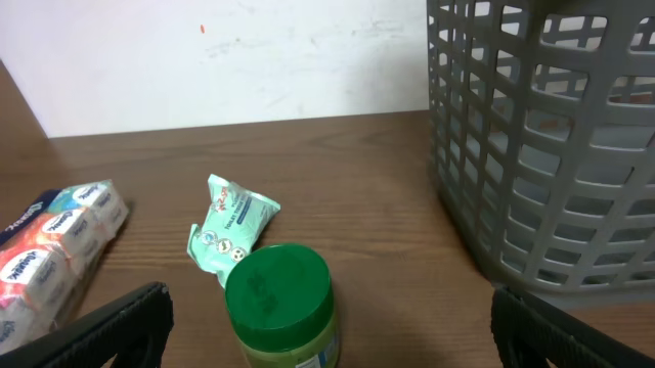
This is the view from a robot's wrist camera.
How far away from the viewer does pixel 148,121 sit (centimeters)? Around 63 centimeters.
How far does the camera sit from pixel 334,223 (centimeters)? Somewhere near 37 centimeters.
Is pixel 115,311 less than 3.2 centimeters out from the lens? Nope.
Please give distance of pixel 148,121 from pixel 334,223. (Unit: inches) Best guess: 18 inches.
